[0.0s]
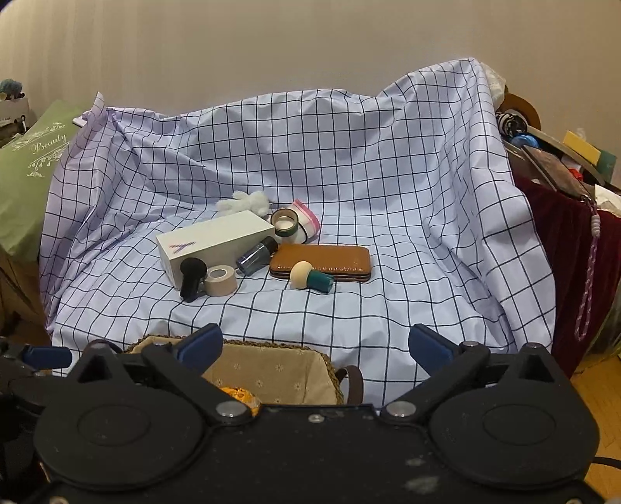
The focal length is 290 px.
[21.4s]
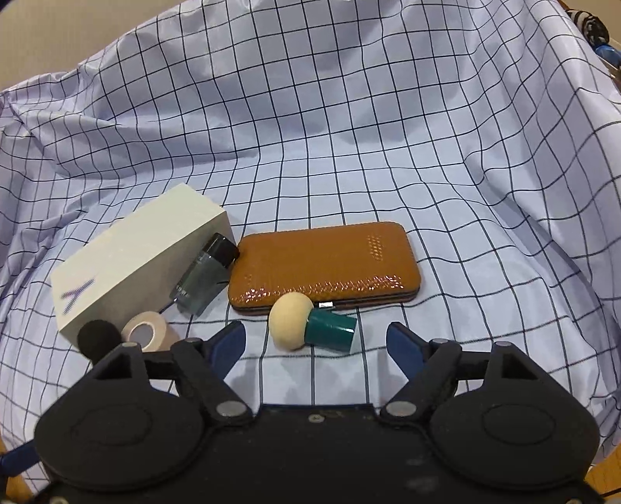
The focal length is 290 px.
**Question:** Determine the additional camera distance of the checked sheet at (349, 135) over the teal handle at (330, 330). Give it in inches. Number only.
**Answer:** 7.9

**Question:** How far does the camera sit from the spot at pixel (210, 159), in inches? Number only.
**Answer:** 15.5

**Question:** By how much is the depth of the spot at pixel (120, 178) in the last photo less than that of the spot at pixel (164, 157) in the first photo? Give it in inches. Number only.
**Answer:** 7.9

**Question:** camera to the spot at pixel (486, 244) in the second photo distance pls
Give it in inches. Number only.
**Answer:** 9.3

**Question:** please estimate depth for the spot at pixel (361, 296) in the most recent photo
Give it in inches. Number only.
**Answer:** 8.2

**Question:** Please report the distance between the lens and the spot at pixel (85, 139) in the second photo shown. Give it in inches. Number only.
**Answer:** 12.3

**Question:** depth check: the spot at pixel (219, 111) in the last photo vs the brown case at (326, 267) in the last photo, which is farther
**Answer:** spot at pixel (219, 111) in the last photo

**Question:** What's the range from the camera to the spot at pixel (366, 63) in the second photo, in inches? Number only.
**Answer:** 12.7

